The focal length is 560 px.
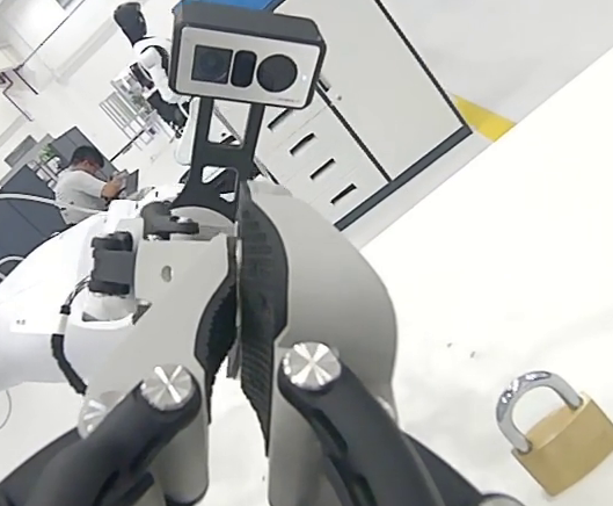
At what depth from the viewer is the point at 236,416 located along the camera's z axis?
53.0cm

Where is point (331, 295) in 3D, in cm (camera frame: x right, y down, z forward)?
(0.5, 0.7, 11.0)

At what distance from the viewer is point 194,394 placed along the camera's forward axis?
9.5 centimetres

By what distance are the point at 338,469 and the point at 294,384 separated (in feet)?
0.05

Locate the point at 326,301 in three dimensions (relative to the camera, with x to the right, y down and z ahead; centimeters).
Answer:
(0.3, 0.9, 10.9)

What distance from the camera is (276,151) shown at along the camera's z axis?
86.30 inches

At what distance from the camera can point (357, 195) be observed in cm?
235.3

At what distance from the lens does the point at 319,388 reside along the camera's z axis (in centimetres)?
9.6

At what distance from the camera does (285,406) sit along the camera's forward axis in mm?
99

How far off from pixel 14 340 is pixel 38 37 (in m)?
6.85

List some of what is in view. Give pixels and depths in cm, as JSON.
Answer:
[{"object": "brass padlock", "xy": [562, 445], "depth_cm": 28.0}]

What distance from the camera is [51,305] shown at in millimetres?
406

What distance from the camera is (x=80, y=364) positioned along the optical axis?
0.40 meters
